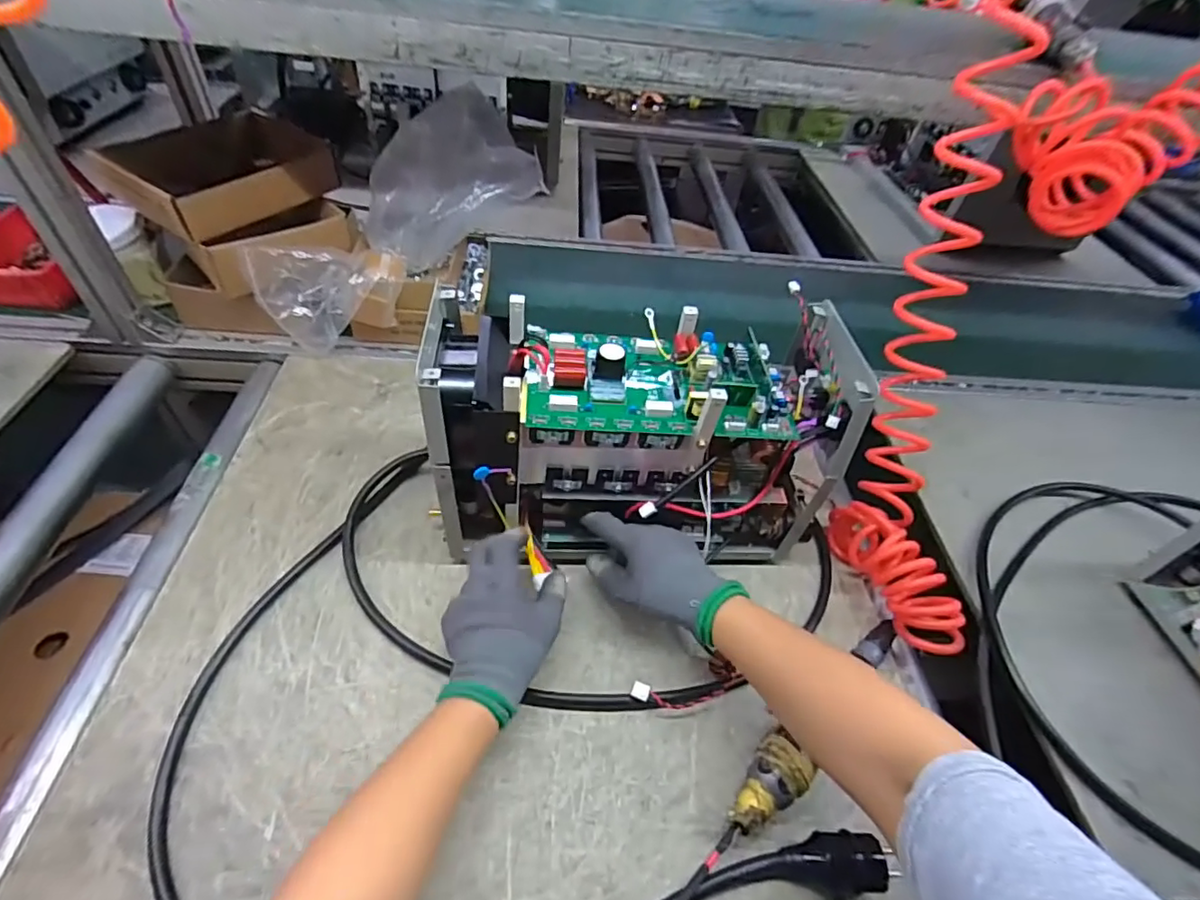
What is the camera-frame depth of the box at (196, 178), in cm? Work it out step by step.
Edges: (114, 196), (326, 142)
Physical span across the view ≈ 28.5 cm
Apparent span = √((326 − 114)² + (196 − 142)²) = 219 px
Focal length ≈ 560 px
Depth = focal length × physical span / apparent span = 560 × 28.5 / 219 = 72.9 cm
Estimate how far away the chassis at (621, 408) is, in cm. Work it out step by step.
Edges: (419, 396), (872, 413)
Physical span across the view ≈ 43.5 cm
Apparent span = √((872 − 419)² + (413 − 396)²) = 453 px
Depth = focal length × physical span / apparent span = 560 × 43.5 / 453 = 53.8 cm
